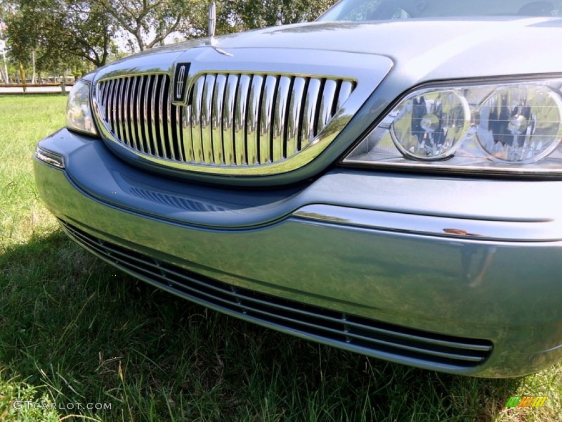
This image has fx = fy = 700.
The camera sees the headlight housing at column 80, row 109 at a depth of 2.73 metres.
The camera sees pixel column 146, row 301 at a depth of 2.88 metres.
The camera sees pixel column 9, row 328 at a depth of 2.60 metres.
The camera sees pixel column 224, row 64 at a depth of 2.20 metres.
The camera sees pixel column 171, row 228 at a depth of 2.15 metres.
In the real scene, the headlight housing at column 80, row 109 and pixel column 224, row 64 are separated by 0.80 metres, point to point.
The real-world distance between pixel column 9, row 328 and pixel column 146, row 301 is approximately 0.54 metres.
